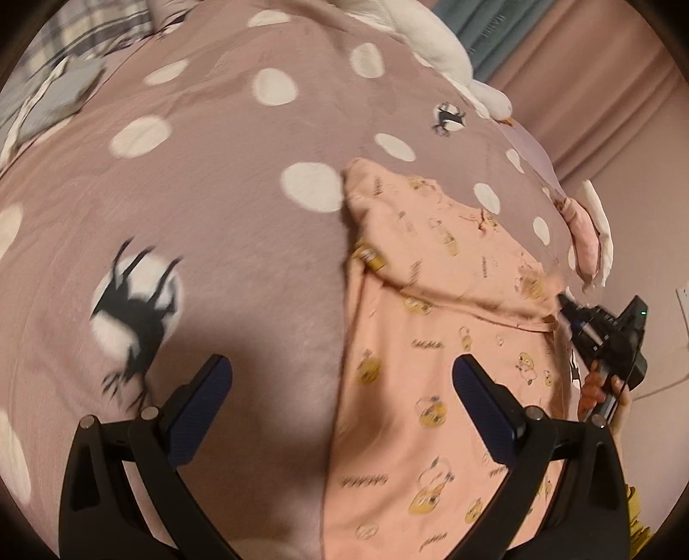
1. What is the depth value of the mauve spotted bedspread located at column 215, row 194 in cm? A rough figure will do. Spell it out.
nineteen centimetres
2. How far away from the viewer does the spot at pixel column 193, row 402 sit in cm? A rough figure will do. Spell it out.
seven centimetres
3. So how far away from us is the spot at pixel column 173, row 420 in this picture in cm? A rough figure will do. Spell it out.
six centimetres
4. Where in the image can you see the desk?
can't see any desk
